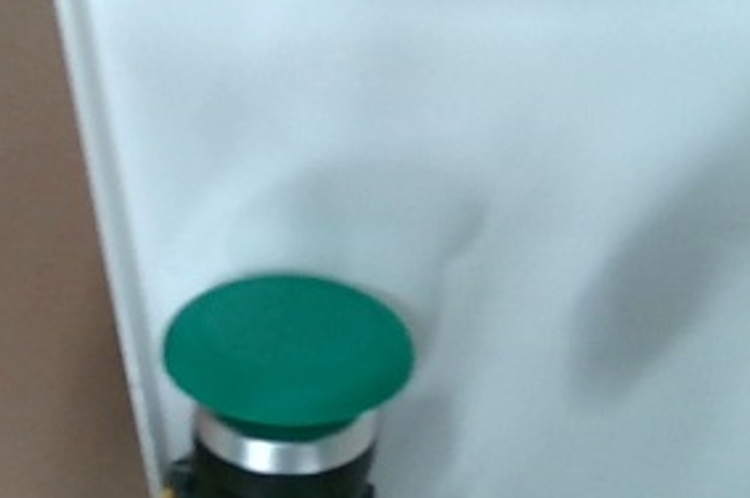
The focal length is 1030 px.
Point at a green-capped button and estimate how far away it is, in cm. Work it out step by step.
Location: (290, 356)
Edges: (165, 354), (412, 354)
Size in the image = 412 − 165 = 247 px
Actual size ≈ 5.2 cm
Depth = focal length × actual size / size in the image = 1030 × 5.2 / 247 = 21.7 cm
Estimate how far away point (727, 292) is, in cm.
24.1
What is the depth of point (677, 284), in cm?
24.2
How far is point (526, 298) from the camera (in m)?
0.249
